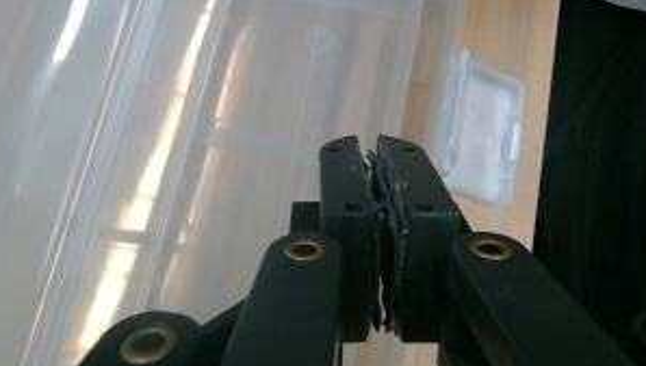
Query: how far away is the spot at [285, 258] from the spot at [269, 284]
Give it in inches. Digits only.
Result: 0.3
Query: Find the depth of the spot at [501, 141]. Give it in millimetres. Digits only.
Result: 244
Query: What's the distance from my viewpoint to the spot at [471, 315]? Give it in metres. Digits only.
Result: 0.068
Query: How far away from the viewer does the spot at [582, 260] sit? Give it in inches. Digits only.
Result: 12.3
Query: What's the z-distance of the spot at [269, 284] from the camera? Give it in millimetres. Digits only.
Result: 70
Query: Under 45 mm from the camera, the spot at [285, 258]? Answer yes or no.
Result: no
